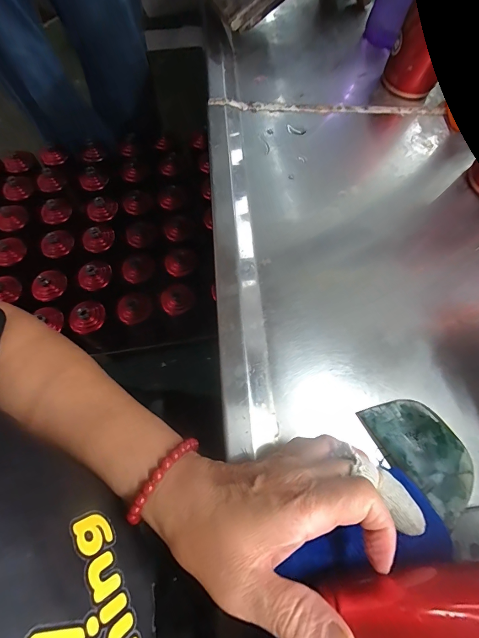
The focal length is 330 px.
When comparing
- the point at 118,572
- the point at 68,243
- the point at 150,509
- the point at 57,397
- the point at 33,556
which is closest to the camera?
the point at 33,556

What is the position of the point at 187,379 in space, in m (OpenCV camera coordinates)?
(-0.162, 0.180, 1.033)

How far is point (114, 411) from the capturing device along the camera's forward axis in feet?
0.77

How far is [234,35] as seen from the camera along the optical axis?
1.539 feet

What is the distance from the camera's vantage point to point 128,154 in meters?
0.93

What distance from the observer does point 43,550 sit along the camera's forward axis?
154 mm

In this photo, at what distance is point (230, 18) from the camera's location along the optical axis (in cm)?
45.3

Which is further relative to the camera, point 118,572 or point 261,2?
point 261,2

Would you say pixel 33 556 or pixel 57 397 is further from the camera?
pixel 57 397

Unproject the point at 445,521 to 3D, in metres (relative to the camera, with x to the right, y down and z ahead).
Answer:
(0.156, 0.152, 0.268)

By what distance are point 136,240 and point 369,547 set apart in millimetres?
787

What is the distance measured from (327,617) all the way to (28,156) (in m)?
1.16

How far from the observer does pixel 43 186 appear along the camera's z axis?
0.85 m

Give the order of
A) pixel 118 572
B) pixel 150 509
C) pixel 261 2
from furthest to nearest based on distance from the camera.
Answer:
pixel 261 2 → pixel 150 509 → pixel 118 572

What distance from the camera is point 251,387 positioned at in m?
0.30

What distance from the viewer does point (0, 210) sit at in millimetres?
811

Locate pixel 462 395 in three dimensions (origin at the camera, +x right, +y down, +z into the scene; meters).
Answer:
(0.206, 0.069, 0.319)

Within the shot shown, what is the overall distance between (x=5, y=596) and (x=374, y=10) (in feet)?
2.48

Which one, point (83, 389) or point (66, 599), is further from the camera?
point (83, 389)

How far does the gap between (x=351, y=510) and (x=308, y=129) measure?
1.549 feet

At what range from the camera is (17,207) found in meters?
0.82

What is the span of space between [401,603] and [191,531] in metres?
0.11

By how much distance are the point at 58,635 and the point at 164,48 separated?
2.04 meters
